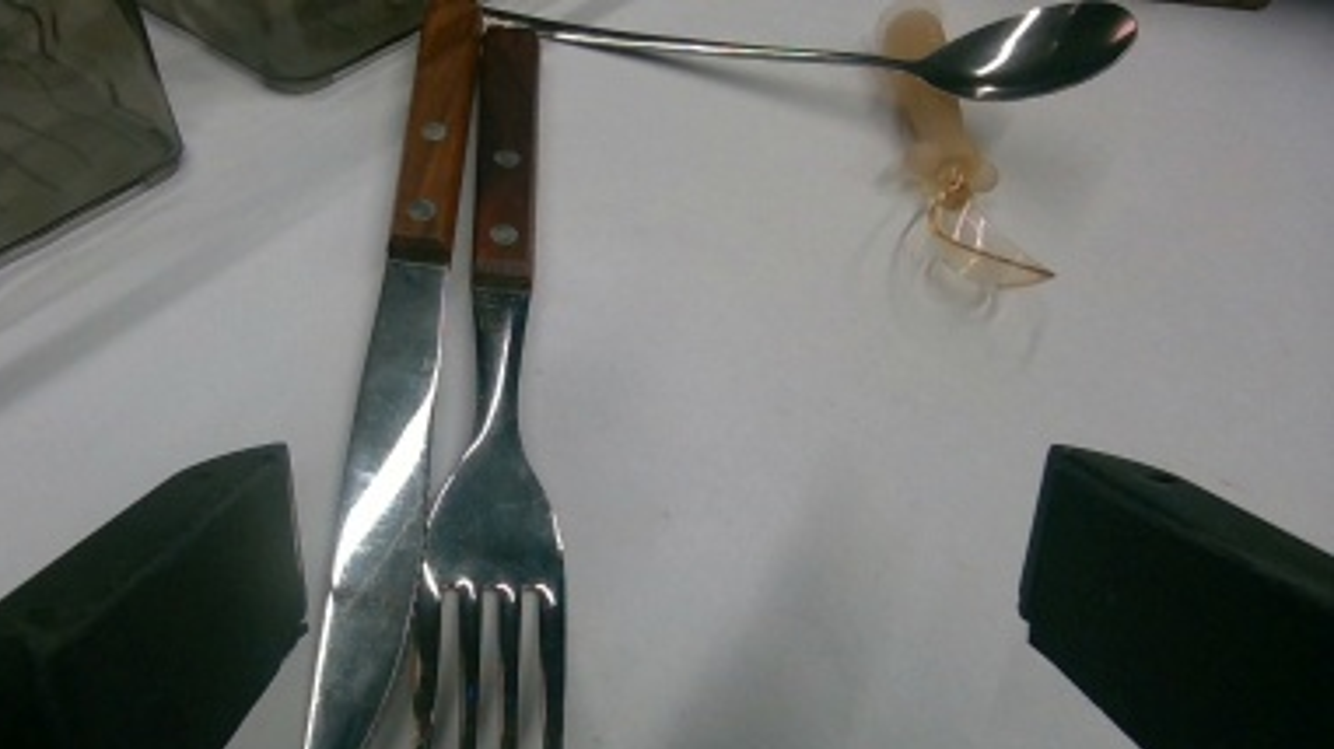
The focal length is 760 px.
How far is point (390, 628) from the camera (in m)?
0.119
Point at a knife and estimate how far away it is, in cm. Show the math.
Pixel: (383, 498)
Opposite edges: (356, 411), (428, 422)
Span in pixels = sqrt((428 - 356)**2 + (422 - 411)**2) = 73 px
True span ~ 1.3 cm
Distance = focal length * true span / span in pixels = 760 * 1.3 / 73 = 13.5 cm
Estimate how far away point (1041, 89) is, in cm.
20.0
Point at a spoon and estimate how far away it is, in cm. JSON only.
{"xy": [1048, 47], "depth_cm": 19.7}
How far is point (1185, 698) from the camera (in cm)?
6.8
